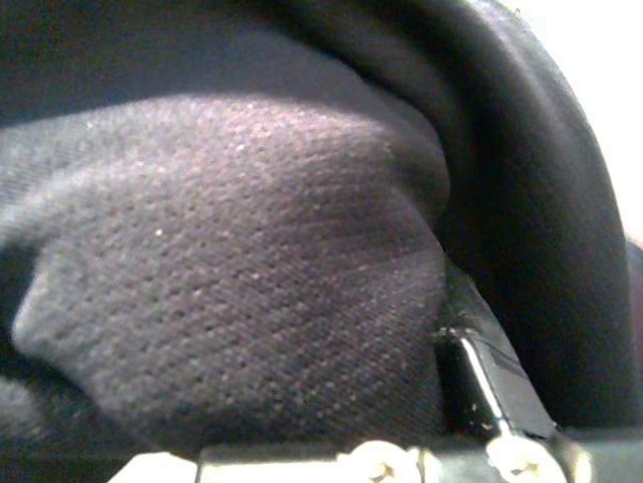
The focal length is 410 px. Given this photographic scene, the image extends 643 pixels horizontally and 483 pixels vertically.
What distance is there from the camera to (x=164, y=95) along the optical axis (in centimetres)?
5.4

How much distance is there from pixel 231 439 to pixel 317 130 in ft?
0.130

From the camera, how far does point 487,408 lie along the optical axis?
5.3cm

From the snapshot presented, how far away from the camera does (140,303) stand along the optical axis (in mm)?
52

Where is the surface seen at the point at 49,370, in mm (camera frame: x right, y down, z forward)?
(-37, 18, 55)

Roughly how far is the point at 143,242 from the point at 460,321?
0.046 m

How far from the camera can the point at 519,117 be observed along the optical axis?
0.220ft

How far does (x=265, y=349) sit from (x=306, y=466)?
0.014 metres

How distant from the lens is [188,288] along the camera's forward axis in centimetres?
5.1

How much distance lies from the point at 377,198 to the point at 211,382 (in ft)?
0.101

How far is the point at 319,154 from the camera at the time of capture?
50 mm

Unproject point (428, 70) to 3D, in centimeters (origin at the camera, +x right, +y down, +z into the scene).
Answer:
(1.8, -2.8, 6.8)

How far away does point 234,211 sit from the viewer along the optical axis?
4.9 centimetres

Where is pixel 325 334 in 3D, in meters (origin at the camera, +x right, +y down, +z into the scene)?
(0.000, 0.012, 0.051)

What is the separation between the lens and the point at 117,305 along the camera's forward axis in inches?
2.07

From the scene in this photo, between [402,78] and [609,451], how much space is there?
0.059 meters

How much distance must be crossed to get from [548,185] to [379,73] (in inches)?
1.34

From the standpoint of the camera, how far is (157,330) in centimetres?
5.2
